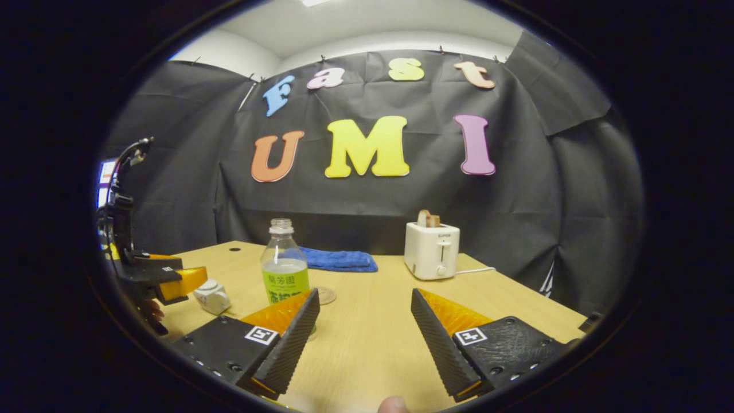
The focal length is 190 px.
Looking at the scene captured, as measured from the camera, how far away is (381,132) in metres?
0.74

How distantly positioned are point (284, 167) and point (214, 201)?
2.066ft

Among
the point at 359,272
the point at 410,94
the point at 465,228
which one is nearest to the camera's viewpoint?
the point at 359,272

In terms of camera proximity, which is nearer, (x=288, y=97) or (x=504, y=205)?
(x=504, y=205)

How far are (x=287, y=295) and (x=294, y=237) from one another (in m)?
0.67

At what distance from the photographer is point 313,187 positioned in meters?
0.78

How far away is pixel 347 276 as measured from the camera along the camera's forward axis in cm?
51.6

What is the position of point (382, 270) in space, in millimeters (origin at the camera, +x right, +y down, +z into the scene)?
(41, 219, 569)

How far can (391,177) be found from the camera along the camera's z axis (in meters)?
0.71

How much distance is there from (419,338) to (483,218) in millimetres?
572

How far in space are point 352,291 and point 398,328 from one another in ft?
0.61

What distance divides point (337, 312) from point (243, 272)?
348 millimetres

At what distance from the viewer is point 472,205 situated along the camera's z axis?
2.045ft

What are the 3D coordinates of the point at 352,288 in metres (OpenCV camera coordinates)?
(-0.043, 0.224, 0.432)

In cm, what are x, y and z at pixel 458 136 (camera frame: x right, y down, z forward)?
(36.6, -35.0, 63.4)

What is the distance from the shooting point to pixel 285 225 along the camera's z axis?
21.4 cm

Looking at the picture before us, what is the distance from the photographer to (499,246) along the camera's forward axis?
592mm

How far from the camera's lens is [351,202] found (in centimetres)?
73.7

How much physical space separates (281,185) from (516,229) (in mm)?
1079

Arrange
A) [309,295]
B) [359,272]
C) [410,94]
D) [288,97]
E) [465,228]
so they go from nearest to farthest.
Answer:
[309,295] → [359,272] → [465,228] → [410,94] → [288,97]

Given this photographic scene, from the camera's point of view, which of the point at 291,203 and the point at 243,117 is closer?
the point at 291,203

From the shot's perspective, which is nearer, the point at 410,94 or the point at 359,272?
the point at 359,272

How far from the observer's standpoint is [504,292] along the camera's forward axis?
0.31 meters
